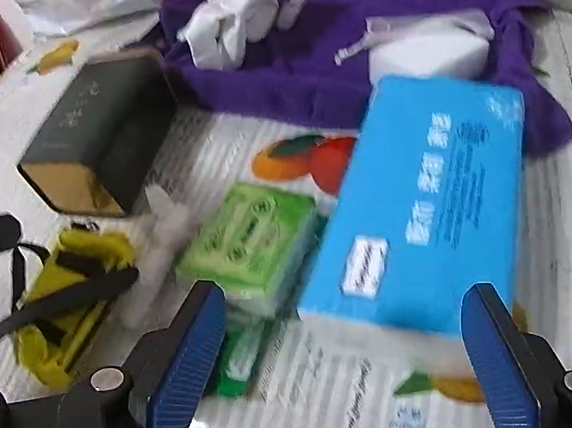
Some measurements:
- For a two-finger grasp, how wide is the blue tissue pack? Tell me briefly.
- 3.3 inches wide.
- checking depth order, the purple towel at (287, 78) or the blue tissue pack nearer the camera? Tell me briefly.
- The blue tissue pack is the nearer one.
